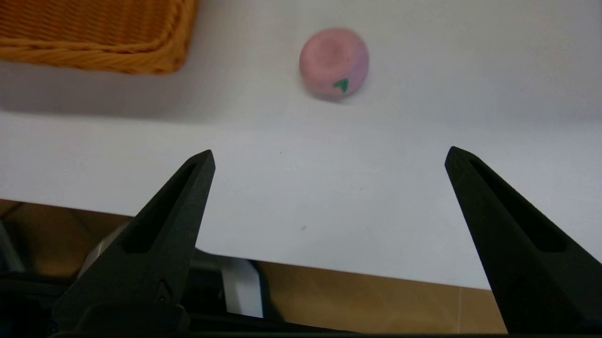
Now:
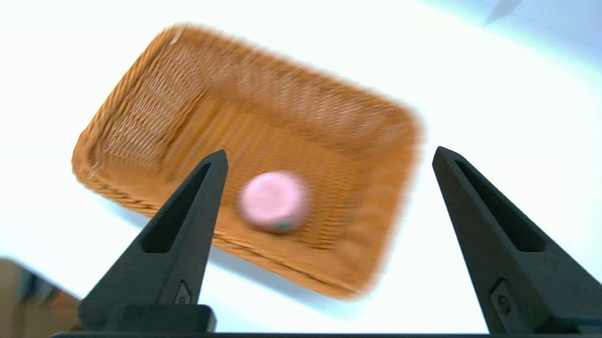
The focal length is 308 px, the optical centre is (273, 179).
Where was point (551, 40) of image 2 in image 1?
out of view
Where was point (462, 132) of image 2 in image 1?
out of view
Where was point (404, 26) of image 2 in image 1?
out of view
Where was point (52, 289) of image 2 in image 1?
out of view
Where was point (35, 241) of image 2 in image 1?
out of view
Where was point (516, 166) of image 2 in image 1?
out of view
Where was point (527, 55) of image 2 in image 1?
out of view
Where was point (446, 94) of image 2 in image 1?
out of view
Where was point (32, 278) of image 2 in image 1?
out of view
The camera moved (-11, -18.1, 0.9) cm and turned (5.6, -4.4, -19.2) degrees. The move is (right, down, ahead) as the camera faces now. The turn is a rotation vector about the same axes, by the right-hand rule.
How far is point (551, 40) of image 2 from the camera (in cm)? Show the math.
Match in image 1: out of view, so can't triangulate
Depth by eye ≈ 49.6 cm
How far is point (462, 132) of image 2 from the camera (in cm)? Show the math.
Match in image 1: out of view, so can't triangulate
Depth by eye ≈ 42.7 cm
